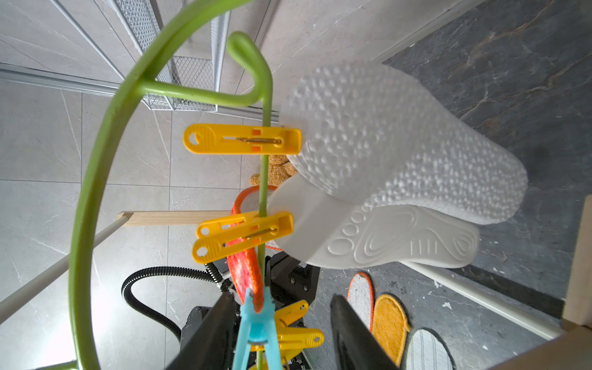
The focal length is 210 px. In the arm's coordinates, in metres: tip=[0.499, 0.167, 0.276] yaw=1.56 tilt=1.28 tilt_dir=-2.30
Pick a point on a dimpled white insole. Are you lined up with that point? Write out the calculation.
Dimpled white insole: pixel (422, 157)
Where the gripper would land if lowered straight down: (554, 272)
Offset right in the picture ≈ 0.022 m (measured in the arm's xy plane; from this camera angle, the point appears left of the landing spot)
Offset up in the picture ≈ 0.069 m
Picture right, in the arm's axes = (cos(yaw), sin(yaw)) = (cos(1.56), sin(1.56)) = (0.011, 1.000)
Picture up, in the arm's axes = (-sin(yaw), cos(yaw)) = (-1.000, 0.011)
Move = offset right · picture right + offset up · picture up = 0.022 · (0.011, 1.000) + 0.069 · (-1.000, 0.011) = (-0.069, 0.023) m
Target = tip + move = (0.499, 0.167) + (-0.069, 0.023) = (0.430, 0.190) m
Length of the move = √((-0.069)² + 0.023²) = 0.073 m
Lined up (within 0.02 m)? 0.073 ≥ 0.02, so no
